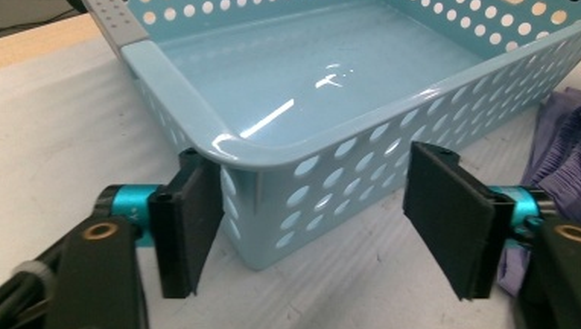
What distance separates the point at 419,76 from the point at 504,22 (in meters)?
0.094

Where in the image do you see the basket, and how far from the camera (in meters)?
(321,78), 0.247 meters

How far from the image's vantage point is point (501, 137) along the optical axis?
0.229 m

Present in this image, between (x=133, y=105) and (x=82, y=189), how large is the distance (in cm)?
6.7

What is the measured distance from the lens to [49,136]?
182 millimetres

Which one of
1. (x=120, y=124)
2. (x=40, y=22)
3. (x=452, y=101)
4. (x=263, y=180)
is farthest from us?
(x=40, y=22)

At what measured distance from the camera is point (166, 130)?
18.3 cm

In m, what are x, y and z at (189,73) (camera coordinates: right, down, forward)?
(-0.072, -0.064, 0.233)

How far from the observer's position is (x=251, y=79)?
23.6cm

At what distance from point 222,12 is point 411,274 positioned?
23.5 cm

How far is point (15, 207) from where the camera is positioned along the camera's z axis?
0.151 m

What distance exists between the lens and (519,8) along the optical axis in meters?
0.268

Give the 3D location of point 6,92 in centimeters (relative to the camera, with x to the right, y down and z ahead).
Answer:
(-17.6, -4.5, 20.0)

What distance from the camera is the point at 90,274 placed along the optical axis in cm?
5.5

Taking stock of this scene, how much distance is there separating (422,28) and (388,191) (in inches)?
8.69

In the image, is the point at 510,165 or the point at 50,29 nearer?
the point at 510,165

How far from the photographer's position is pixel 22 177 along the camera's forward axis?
6.38 inches

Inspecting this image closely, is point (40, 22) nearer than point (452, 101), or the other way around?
point (452, 101)
